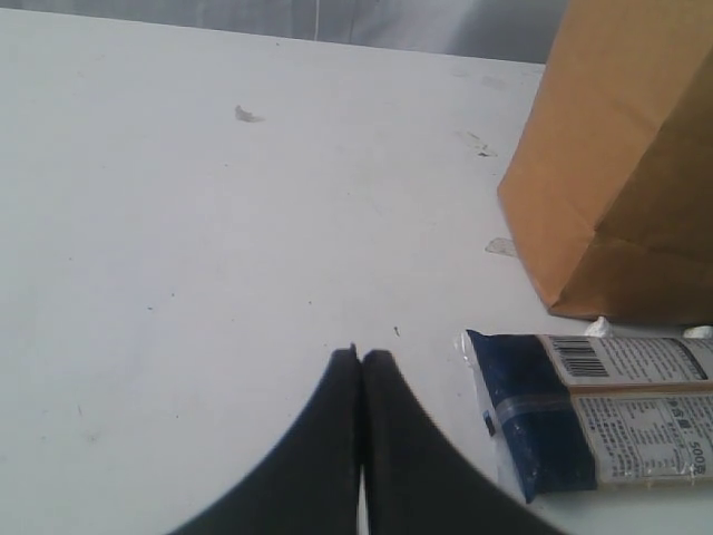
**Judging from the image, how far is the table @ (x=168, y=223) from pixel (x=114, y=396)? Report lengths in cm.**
14.0 cm

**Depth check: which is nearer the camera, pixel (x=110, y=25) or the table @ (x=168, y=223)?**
the table @ (x=168, y=223)

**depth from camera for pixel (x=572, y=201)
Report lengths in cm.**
33.9 cm

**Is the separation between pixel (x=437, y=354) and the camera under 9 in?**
no

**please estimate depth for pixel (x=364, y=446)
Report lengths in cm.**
9.4 cm

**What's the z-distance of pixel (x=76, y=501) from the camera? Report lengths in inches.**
9.2 in

